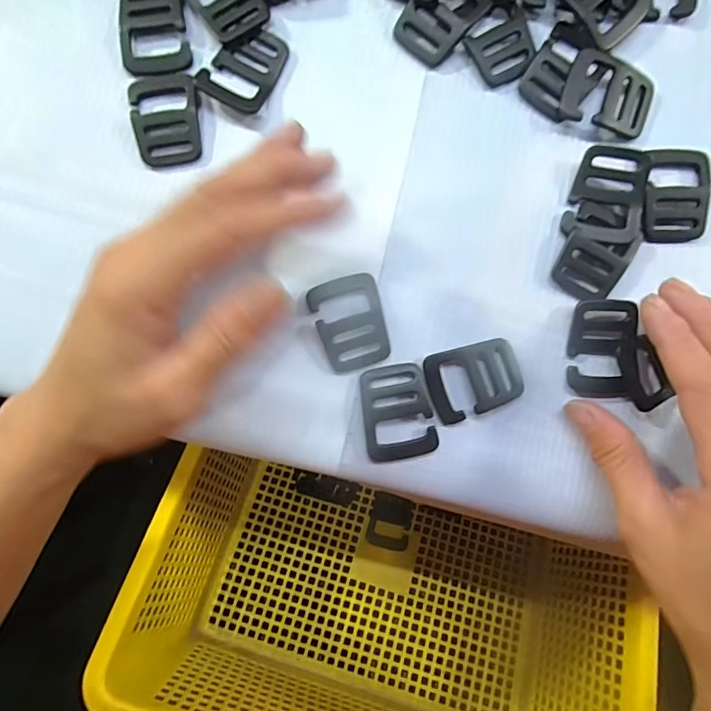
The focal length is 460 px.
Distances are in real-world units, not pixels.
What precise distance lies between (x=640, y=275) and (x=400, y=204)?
118mm

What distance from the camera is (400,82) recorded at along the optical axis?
221 mm

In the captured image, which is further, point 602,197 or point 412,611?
point 412,611

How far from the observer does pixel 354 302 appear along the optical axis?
215 millimetres

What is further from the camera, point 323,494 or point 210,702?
point 323,494

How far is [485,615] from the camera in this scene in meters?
0.353

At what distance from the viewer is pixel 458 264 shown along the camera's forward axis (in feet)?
0.719

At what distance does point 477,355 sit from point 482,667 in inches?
10.58

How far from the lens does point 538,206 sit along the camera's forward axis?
0.718 feet

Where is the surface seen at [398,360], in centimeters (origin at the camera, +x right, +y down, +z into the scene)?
(2.0, 0.3, 21.5)

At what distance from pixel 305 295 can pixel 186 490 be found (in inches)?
6.12

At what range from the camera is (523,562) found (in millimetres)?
371

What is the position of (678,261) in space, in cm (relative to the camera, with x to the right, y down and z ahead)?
(15.3, -4.5, 21.6)

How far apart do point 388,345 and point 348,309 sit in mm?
25

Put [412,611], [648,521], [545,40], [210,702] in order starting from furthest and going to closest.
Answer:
[412,611] > [210,702] > [545,40] > [648,521]

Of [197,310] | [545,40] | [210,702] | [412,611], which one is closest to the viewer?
[197,310]

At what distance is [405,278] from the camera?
8.56 inches

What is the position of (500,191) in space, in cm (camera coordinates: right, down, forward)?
(7.0, -7.9, 22.0)

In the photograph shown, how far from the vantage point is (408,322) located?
0.709 feet

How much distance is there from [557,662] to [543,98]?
356 mm

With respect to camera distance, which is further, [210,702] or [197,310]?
[210,702]

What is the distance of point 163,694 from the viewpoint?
0.254 m

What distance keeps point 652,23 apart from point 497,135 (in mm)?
92
